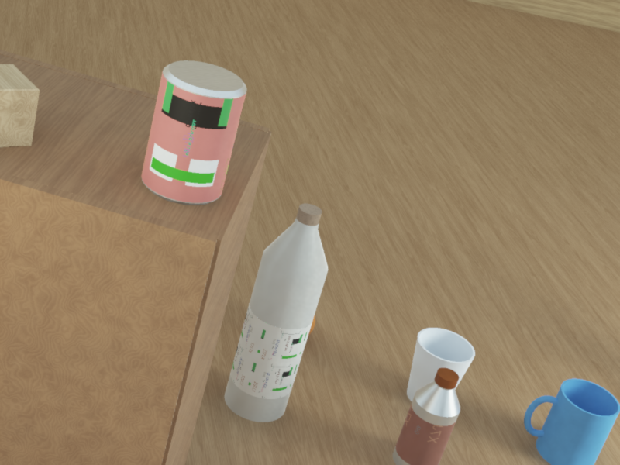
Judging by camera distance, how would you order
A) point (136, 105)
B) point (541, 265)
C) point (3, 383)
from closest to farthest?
1. point (3, 383)
2. point (136, 105)
3. point (541, 265)

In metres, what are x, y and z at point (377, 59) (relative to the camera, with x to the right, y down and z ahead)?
(0.196, -0.506, 3.089)

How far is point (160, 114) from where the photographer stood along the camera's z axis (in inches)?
35.74

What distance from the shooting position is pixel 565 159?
273.8cm

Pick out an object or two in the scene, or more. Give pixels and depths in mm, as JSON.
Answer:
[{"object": "bottle", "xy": [429, 421], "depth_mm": 1392}, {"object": "cup", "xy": [442, 349], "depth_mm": 1608}]

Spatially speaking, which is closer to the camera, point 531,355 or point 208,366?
point 208,366

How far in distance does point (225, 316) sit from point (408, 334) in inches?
12.34

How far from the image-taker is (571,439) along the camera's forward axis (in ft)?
4.947

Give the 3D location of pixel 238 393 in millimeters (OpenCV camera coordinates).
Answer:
(-98, 219, 1440)

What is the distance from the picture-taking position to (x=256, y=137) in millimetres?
1112

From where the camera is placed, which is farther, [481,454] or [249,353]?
[481,454]

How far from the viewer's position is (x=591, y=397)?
5.142 ft

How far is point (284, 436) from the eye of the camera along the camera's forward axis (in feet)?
4.708

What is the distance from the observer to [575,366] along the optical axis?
5.919ft

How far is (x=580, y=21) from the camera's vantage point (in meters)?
4.219

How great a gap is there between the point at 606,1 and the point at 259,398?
3243mm

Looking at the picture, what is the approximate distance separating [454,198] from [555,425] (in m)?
0.869

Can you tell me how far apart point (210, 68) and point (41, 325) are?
27.4 cm
